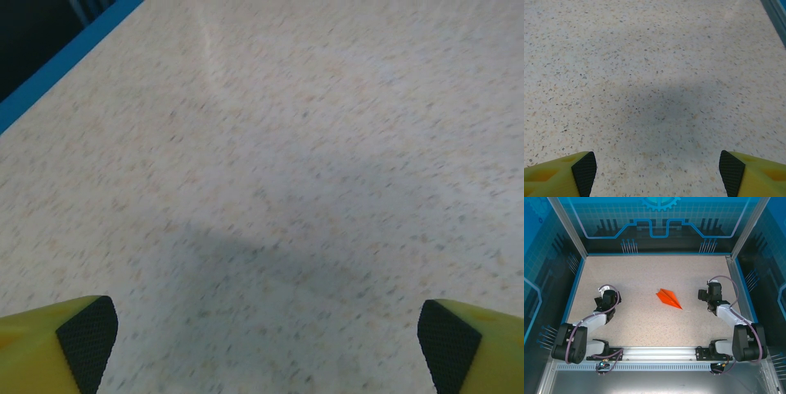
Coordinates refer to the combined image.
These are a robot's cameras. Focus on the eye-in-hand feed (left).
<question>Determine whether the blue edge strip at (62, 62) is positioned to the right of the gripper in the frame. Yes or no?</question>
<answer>No</answer>
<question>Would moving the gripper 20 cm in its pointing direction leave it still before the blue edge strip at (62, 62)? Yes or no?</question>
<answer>Yes</answer>
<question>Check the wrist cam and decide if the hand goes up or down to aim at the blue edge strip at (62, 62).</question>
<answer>up</answer>
